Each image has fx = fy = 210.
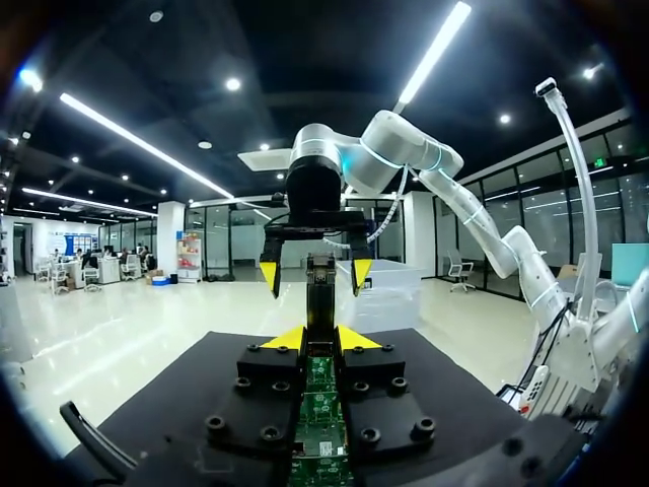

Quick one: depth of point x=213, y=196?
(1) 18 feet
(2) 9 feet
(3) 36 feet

(1) 18 feet

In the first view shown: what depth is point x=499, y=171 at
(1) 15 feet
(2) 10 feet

(2) 10 feet

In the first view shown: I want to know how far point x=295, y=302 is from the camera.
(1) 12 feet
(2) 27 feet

(1) 12 feet

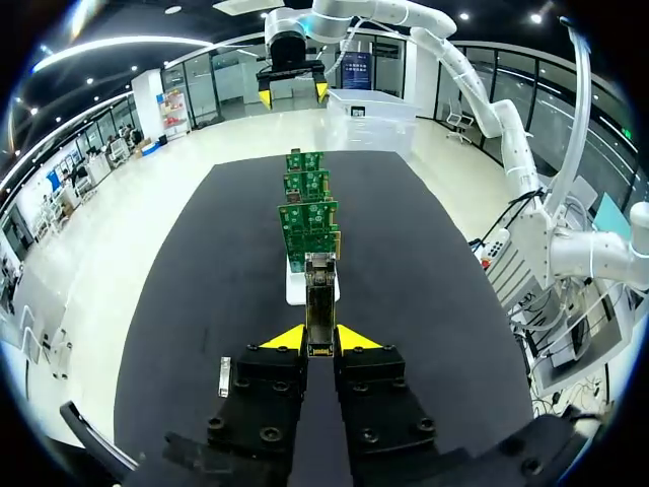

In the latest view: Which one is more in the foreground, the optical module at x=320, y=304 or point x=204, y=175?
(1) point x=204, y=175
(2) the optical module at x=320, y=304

(2) the optical module at x=320, y=304

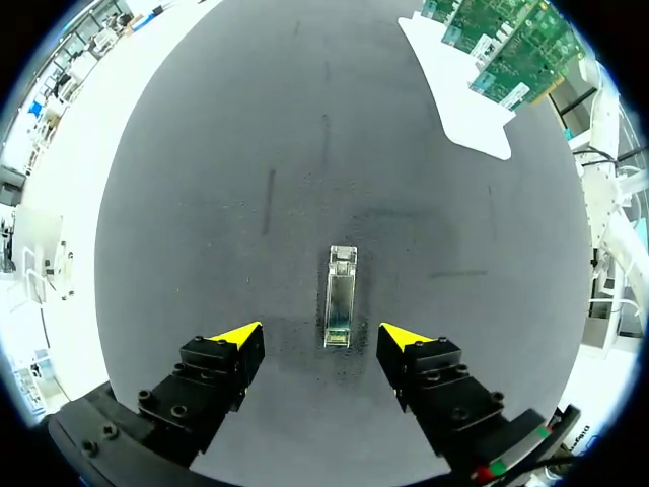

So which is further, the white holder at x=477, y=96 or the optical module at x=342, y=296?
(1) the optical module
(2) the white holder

(2) the white holder

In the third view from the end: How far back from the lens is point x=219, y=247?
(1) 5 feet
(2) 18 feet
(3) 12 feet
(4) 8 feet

(2) 18 feet

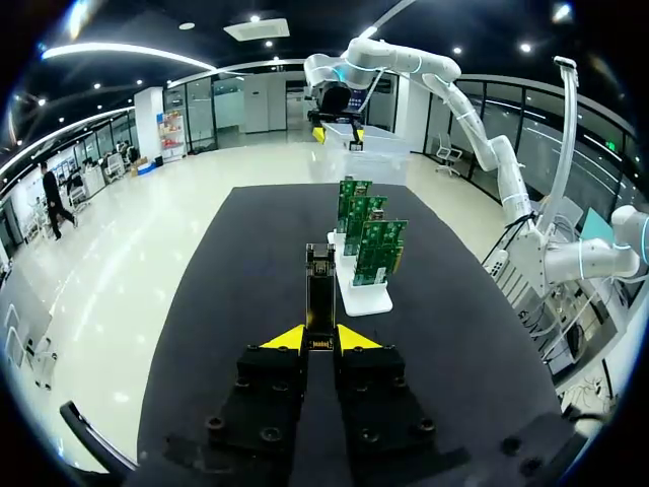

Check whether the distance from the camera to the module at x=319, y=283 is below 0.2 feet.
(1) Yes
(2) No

(2) No

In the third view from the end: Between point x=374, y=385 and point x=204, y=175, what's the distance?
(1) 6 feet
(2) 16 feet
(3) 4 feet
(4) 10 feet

(4) 10 feet

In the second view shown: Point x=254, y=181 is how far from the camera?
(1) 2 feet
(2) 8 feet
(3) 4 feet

(1) 2 feet

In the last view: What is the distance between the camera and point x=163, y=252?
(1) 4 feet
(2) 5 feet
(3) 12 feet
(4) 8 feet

(2) 5 feet

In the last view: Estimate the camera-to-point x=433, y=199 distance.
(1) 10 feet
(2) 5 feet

(1) 10 feet

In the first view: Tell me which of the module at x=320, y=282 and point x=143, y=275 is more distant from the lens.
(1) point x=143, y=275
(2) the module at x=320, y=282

(1) point x=143, y=275

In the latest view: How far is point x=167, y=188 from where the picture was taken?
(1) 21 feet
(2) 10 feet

(2) 10 feet

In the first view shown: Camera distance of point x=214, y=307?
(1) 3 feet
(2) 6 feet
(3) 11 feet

(3) 11 feet

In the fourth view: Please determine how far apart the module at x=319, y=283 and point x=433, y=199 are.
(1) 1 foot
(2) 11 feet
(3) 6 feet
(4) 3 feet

(2) 11 feet

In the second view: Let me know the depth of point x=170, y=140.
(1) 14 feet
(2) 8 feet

(1) 14 feet

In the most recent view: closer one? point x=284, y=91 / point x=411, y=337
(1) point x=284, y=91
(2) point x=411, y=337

(2) point x=411, y=337

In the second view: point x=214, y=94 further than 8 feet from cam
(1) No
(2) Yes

(2) Yes

